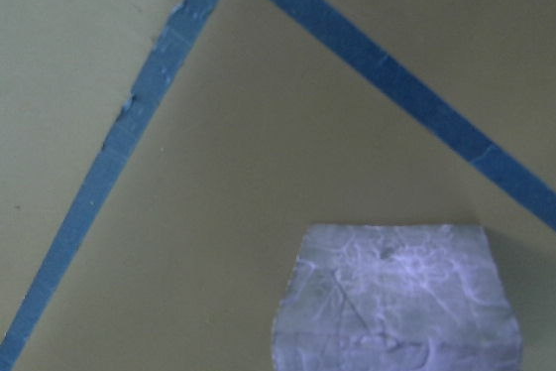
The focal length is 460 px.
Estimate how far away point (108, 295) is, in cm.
20.0
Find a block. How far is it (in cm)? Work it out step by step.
Pixel: (396, 339)
Edge pixels: (273, 341), (521, 341)
Size in the image = 521 - 273 = 248 px
True size ≈ 6.2 cm
Depth = focal length · true size / size in the image = 460 · 6.2 / 248 = 11.5 cm
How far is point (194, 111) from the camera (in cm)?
15.4
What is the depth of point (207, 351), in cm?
20.8
